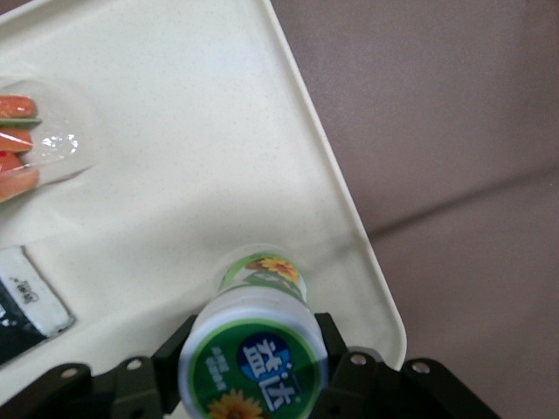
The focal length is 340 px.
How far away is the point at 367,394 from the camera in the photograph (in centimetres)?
8.4

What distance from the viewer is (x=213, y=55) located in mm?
181

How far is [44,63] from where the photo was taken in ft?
0.591

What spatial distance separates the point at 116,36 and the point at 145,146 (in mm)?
60

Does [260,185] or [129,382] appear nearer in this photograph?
[129,382]

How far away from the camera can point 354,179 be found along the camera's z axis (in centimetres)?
19.2

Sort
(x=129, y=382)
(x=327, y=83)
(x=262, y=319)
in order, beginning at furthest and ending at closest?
(x=327, y=83), (x=262, y=319), (x=129, y=382)

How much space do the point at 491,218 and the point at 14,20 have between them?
28.5 centimetres

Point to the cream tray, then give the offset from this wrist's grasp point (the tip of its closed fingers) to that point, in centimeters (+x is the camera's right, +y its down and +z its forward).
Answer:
(174, 132), offset (-5.1, -9.6, 3.1)

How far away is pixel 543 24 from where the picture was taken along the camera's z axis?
0.597ft

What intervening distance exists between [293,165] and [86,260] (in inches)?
5.20

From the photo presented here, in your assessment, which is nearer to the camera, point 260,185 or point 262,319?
point 262,319

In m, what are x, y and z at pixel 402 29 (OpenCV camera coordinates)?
(0.065, -0.099, 0.182)

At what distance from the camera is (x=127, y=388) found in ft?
0.297

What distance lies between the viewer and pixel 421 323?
7.99 inches

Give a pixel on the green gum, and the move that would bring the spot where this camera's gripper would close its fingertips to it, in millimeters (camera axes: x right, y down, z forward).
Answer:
(253, 349), offset (-1, -5, -39)

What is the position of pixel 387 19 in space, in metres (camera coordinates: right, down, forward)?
(0.056, -0.104, 0.181)

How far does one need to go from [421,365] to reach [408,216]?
0.358 ft

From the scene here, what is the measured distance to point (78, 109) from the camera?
0.184m
